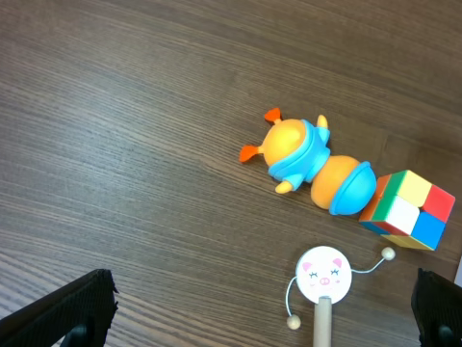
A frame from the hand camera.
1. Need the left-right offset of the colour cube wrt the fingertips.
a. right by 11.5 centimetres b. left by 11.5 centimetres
a
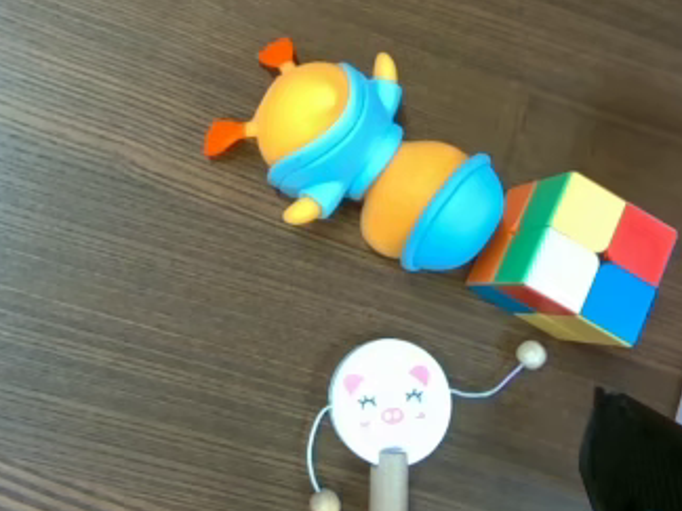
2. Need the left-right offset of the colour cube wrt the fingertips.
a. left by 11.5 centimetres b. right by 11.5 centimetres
b
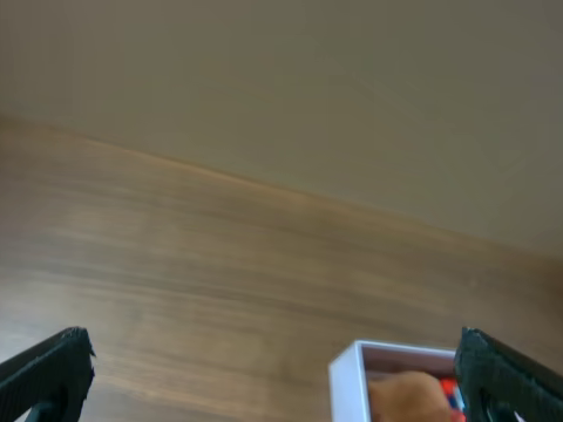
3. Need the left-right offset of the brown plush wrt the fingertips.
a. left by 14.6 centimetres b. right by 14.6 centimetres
b
